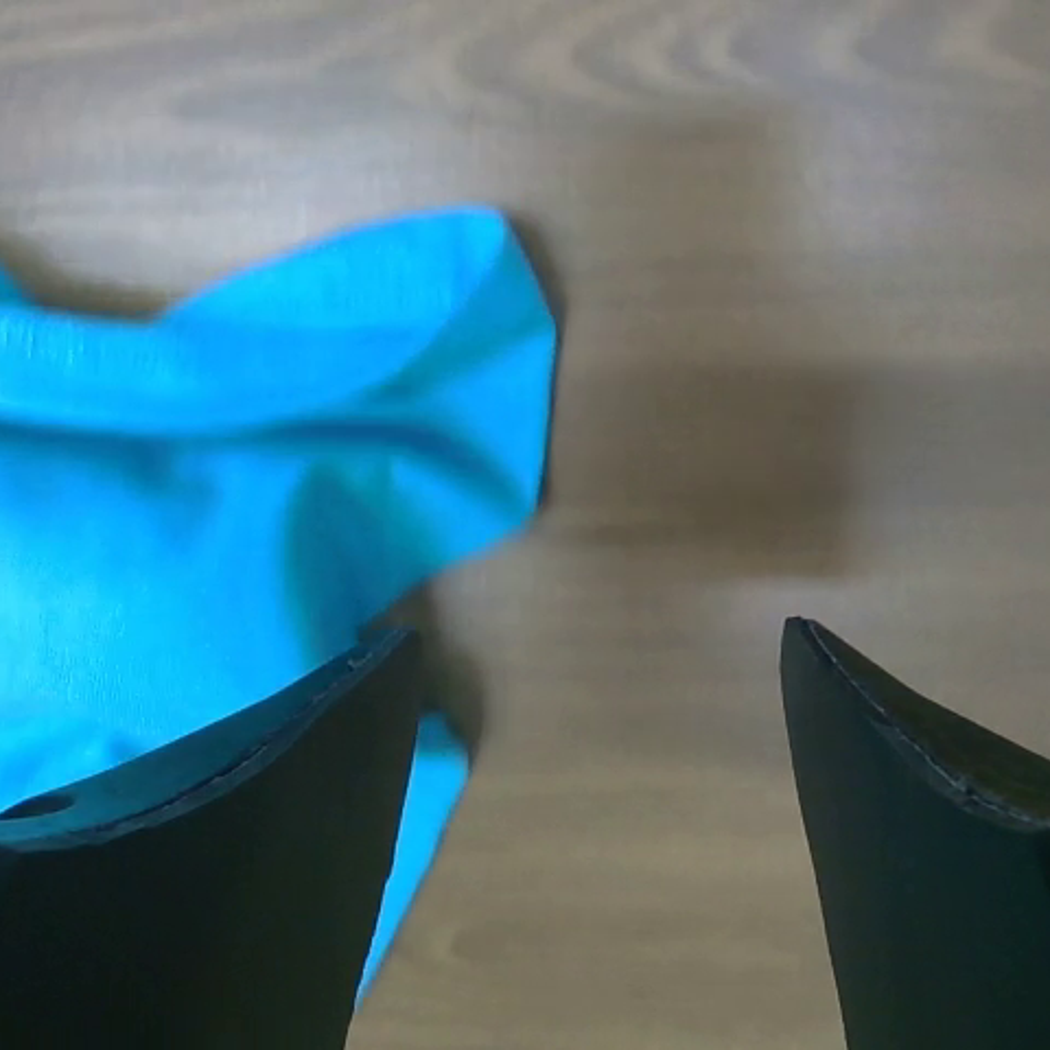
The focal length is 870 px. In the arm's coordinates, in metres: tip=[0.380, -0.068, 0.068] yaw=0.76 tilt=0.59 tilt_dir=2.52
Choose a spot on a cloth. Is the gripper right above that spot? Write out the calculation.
Cloth: pixel (180, 502)
Where the gripper would land: (630, 563)
Error right in the image ~ -0.085 m
Error up in the image ~ 0.020 m
Image right, in the arm's axes = (cos(yaw), sin(yaw)) = (cos(0.76), sin(0.76)) = (0.725, 0.689)
Image up, in the arm's axes = (-sin(yaw), cos(yaw)) = (-0.689, 0.725)
Move = error right * image right + error up * image up = -0.085 * (0.725, 0.689) + 0.020 * (-0.689, 0.725) = (-0.075, -0.044) m
Target = tip + move = (0.380, -0.068) + (-0.075, -0.044) = (0.305, -0.112) m
Distance to move = sqrt((-0.075)**2 + (-0.044)**2) = 0.087 m
Lined up (within 0.02 m)? 0.087 >= 0.02, so no
